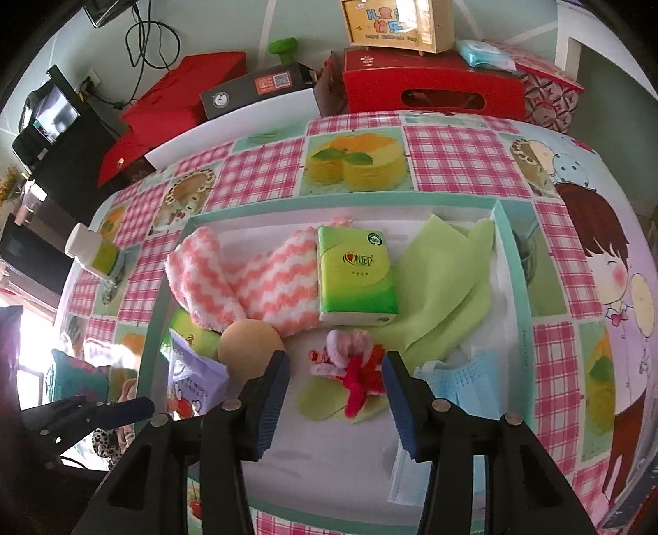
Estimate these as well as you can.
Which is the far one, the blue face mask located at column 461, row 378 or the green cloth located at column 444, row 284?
the green cloth
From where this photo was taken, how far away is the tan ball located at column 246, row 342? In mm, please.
approximately 149 mm
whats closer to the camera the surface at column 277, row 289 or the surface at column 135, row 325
the surface at column 277, row 289
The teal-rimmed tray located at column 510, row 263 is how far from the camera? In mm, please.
approximately 146 mm
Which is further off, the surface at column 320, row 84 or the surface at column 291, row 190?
the surface at column 320, row 84
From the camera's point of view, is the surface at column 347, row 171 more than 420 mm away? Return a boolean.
false
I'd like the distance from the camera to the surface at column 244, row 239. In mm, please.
approximately 227 mm
